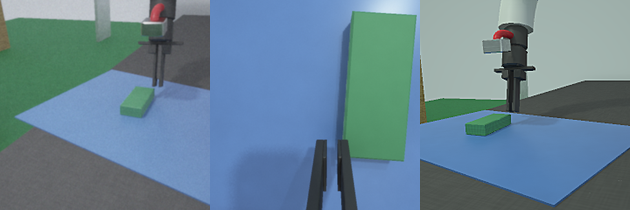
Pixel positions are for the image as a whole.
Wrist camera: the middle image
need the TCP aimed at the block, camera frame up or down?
up
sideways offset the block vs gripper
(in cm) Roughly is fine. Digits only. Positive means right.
+3
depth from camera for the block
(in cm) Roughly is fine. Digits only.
12
